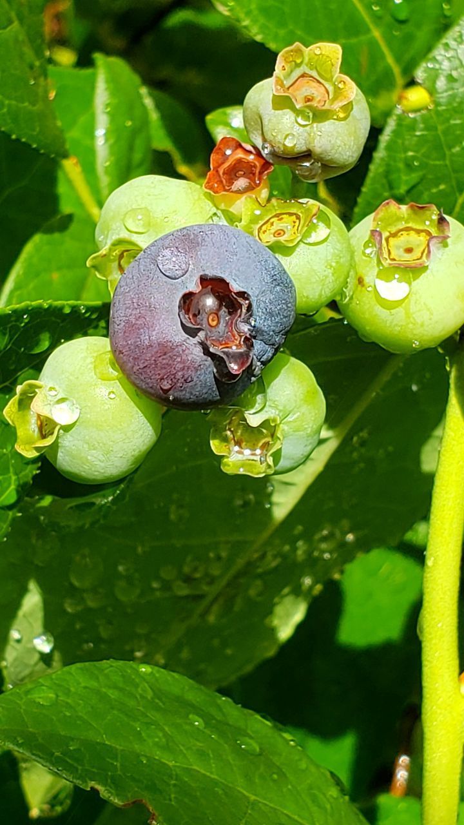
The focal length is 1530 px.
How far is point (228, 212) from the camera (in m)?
0.115
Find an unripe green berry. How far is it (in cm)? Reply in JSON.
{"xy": [145, 220], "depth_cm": 11.4}
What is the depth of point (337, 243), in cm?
11.4
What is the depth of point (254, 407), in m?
0.112
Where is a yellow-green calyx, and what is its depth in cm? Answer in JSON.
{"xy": [278, 220], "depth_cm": 11.3}
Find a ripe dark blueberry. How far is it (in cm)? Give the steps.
Pixel: (200, 316)
Endpoints: (133, 382), (265, 248)
Span in pixels = √((265 - 133)² + (382 - 248)²) = 188 px
Real span ≈ 1.3 cm
Depth = focal length · real span / span in pixels = 1530 · 1.3 / 188 = 10.6 cm
